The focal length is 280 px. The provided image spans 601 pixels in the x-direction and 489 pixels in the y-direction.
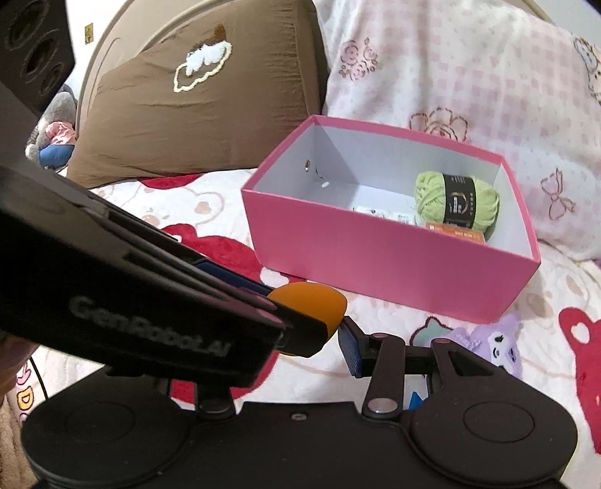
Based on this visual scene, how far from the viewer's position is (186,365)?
6.1 cm

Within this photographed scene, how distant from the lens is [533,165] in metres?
0.29

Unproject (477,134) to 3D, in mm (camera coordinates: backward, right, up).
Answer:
(-333, 258, 164)

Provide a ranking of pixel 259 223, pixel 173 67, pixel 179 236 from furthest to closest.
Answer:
pixel 173 67 > pixel 179 236 > pixel 259 223

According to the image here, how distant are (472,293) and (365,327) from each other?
0.367 feet

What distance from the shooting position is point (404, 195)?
1.344 ft

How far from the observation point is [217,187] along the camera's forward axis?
45.1cm

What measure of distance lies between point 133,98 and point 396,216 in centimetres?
57.9

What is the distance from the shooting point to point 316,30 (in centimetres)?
40.2

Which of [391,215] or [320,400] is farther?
[391,215]

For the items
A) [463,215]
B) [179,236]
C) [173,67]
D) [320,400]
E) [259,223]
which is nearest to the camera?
[320,400]

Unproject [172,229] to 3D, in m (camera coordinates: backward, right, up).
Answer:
(-0.390, -0.189, 0.024)

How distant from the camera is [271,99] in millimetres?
415

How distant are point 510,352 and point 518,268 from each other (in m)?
0.08

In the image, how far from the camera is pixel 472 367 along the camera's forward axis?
69 millimetres

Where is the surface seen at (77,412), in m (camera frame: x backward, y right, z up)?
(-0.040, -0.050, -0.036)

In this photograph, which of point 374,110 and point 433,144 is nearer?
point 433,144

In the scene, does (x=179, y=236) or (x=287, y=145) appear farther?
(x=179, y=236)

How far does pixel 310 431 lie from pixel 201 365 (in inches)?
1.28

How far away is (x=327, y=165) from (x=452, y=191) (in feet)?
0.64

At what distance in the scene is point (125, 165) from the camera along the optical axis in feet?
1.60

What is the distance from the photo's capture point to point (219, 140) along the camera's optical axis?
453 mm

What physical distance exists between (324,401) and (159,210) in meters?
0.39
